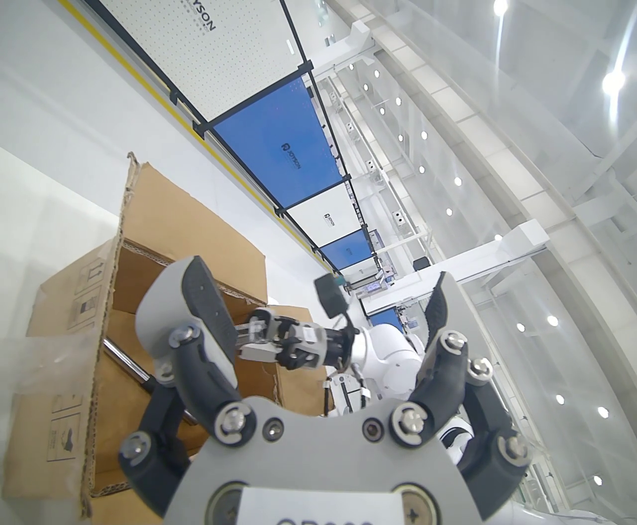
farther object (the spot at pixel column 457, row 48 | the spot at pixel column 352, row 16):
spot at pixel column 352, row 16
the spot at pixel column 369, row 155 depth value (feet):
24.2
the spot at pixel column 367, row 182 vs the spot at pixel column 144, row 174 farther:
spot at pixel column 367, row 182
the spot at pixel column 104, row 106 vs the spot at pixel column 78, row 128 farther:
spot at pixel column 104, row 106
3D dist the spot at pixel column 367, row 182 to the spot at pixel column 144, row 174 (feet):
24.9
